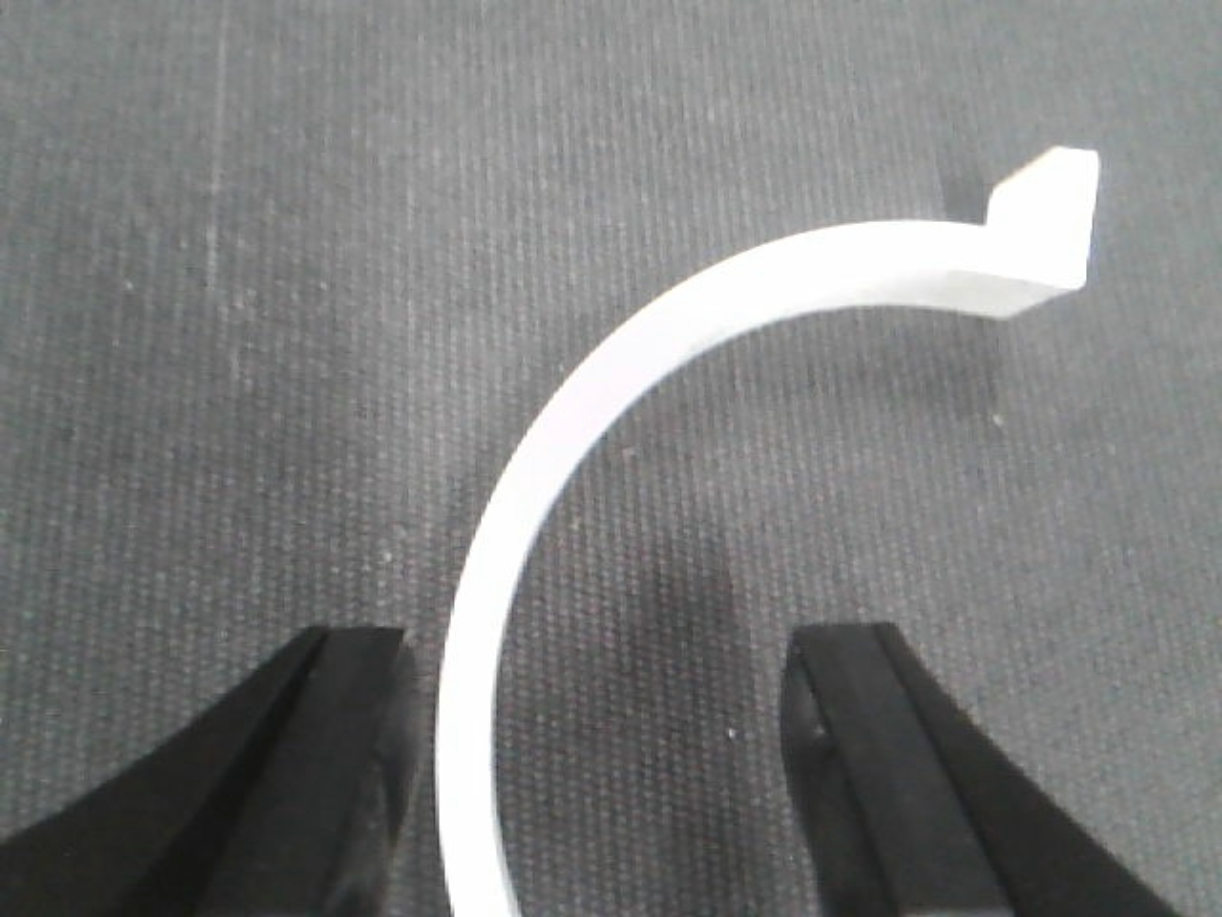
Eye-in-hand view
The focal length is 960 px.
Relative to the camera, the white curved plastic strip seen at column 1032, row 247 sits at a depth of 15.3 centimetres.
